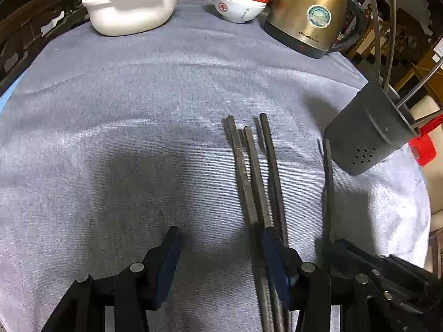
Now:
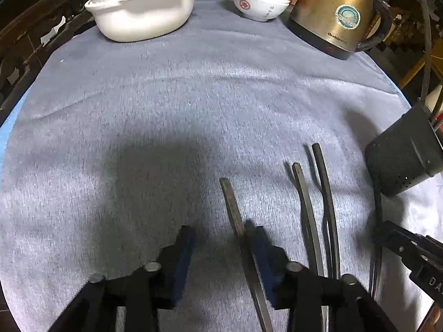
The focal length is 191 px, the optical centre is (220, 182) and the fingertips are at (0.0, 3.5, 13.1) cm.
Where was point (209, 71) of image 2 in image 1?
[176, 59]
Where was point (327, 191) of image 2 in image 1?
[271, 155]
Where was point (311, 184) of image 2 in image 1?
[258, 150]
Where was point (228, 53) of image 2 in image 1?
[198, 46]
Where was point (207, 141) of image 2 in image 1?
[162, 110]
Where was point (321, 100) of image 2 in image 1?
[280, 86]
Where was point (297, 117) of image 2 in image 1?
[251, 96]
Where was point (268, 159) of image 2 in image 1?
[215, 126]
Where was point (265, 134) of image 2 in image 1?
[215, 107]
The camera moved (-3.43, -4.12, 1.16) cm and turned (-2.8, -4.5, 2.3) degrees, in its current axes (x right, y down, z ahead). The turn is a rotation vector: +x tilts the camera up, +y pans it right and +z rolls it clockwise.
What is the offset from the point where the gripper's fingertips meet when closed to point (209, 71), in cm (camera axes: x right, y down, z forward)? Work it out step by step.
In image 1: (176, 59)
Lens distortion: too large to triangulate
Depth by eye ~ 18.8 cm
Right of the camera ~ -1.3 cm
Down from the camera ~ -12.5 cm
Offset = (right, down, depth) - fingertips = (-1.3, -12.5, 18.8) - (0.0, 3.5, 13.1) = (-1.3, -16.0, 5.7) cm
Between the fingers? no
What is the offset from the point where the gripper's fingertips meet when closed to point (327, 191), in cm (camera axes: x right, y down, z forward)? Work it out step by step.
In image 1: (271, 155)
Lens distortion: noticeable, but triangulation still works here
Corrected for the turn = (271, 155) rotated by (2.8, 4.5, -2.3) degrees = (287, 142)
Disparity in y = 142 - 191 = -49 px
Pixels from centre = 142 - 182 = -40 px
Depth = (focal length * move down - pixels from centre * move ahead) / disparity = (191 * (-4.12) - (-40) * 1.16) / (-49) = (-786.92 - (-46.4)) / (-49) = -740.52 / (-49) = 15.1 cm
Right of the camera ~ 9.5 cm
Down from the camera ~ 0.8 cm
Offset = (right, down, depth) - fingertips = (9.5, 0.8, 15.1) - (0.0, 3.5, 13.1) = (9.5, -2.7, 2.0) cm
Between the fingers? no
